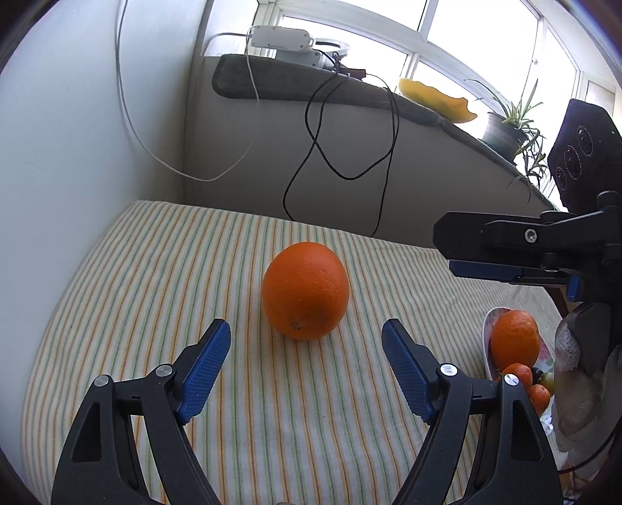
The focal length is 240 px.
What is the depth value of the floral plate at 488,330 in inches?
7.5 inches.
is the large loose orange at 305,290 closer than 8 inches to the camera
yes
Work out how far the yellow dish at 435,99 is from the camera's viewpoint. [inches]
Close to 13.8 inches.
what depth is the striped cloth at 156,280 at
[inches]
Close to 6.9 inches.
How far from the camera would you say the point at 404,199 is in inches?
The point at 404,199 sits about 18.9 inches away.
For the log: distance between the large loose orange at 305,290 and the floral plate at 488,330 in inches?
It comes to 8.1 inches.
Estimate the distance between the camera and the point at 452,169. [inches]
About 17.0 inches from the camera.
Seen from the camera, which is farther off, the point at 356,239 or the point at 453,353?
The point at 356,239 is farther.
